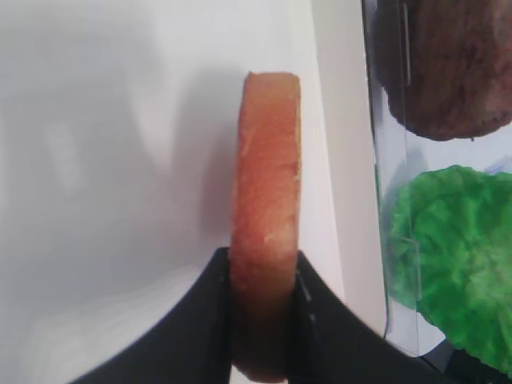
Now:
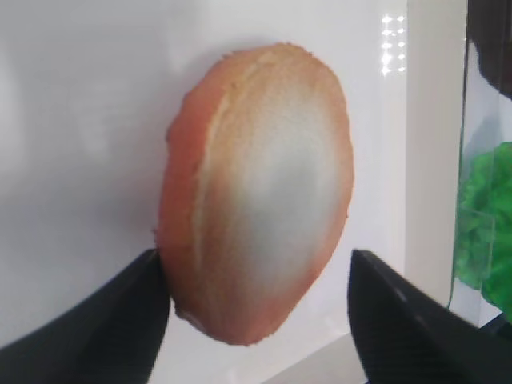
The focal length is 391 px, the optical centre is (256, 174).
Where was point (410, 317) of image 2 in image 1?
on the gripper
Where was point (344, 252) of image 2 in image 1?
hidden
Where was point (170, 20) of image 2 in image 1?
[88, 83]
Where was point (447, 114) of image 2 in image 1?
[361, 151]
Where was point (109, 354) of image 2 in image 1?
on the gripper
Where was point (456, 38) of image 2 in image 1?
[359, 84]
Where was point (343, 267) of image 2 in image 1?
hidden
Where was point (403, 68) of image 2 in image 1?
[320, 112]
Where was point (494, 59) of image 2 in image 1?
[398, 100]
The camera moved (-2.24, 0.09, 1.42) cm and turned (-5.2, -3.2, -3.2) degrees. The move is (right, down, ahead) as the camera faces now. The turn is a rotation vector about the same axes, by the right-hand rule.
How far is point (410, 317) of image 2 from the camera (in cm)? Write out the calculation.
In image 1: it moves with the camera, so can't triangulate
Estimated depth ≈ 8.0 cm
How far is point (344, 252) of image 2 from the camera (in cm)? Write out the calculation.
In image 1: hidden, so can't triangulate
Estimated depth ≈ 20.1 cm
